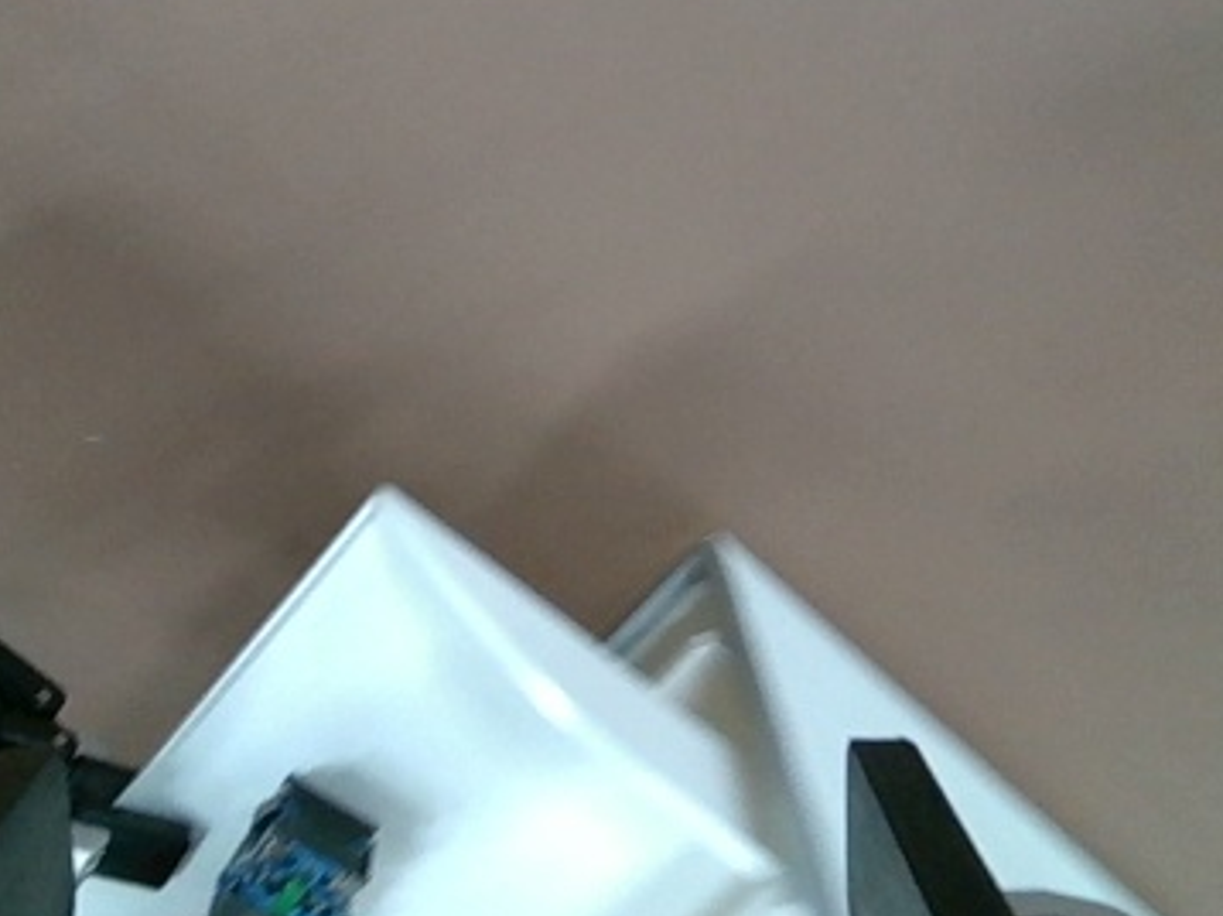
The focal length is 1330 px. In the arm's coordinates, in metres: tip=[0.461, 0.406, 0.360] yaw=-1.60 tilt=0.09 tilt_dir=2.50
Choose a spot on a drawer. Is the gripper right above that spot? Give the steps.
Drawer: pixel (469, 657)
Where the gripper would land: (553, 266)
Offset right in the image ≈ -0.022 m
Offset up in the image ≈ -0.099 m
Image right, in the arm's axes = (cos(yaw), sin(yaw)) = (cos(-1.60), sin(-1.60)) = (-0.029, -1.000)
Image up, in the arm's axes = (-sin(yaw), cos(yaw)) = (1.000, -0.029)
Move = offset right × image right + offset up × image up = -0.022 × (-0.029, -1.000) + (-0.099) × (1.000, -0.029) = (-0.098, 0.025) m
Target = tip + move = (0.461, 0.406) + (-0.098, 0.025) = (0.363, 0.431) m
Length of the move = √((-0.098)² + 0.025²) = 0.101 m
Lined up (within 0.02 m)? 0.101 ≥ 0.02, so no
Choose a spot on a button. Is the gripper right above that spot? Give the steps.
Button: pixel (264, 914)
Where the gripper would land: (553, 266)
Offset right in the image ≈ -0.082 m
Offset up in the image ≈ -0.169 m
Image right, in the arm's axes = (cos(yaw), sin(yaw)) = (cos(-1.60), sin(-1.60)) = (-0.029, -1.000)
Image up, in the arm's axes = (-sin(yaw), cos(yaw)) = (1.000, -0.029)
Move = offset right × image right + offset up × image up = -0.082 × (-0.029, -1.000) + (-0.169) × (1.000, -0.029) = (-0.167, 0.087) m
Target = tip + move = (0.461, 0.406) + (-0.167, 0.087) = (0.294, 0.493) m
Length of the move = √((-0.167)² + 0.087²) = 0.188 m
Lined up (within 0.02 m)? 0.188 ≥ 0.02, so no
